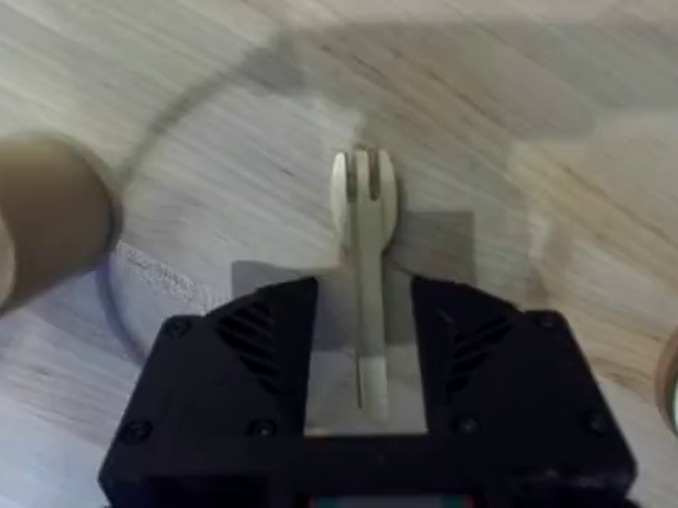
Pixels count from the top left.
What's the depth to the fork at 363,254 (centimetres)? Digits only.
20.2
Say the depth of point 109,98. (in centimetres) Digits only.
19.4
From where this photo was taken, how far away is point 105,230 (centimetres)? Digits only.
20.3
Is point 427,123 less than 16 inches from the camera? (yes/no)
Yes.
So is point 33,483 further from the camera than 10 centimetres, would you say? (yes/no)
Yes.
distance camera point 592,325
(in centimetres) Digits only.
20.9
